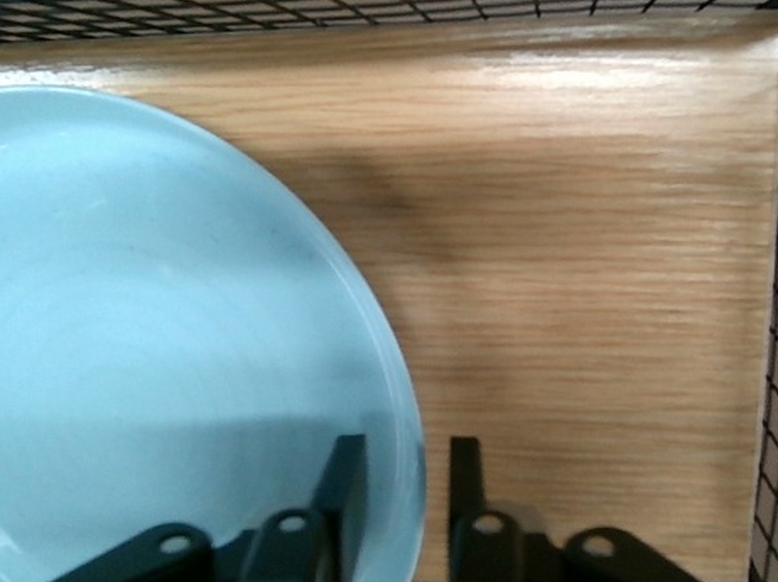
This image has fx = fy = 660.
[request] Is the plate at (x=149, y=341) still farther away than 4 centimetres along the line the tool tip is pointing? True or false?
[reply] False
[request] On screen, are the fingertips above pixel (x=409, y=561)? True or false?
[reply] True
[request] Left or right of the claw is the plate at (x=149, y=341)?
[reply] Left
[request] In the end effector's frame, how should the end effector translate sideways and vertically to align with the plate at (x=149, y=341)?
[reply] 7.1 centimetres left, then 3.1 centimetres up
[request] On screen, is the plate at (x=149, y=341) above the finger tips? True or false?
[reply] True
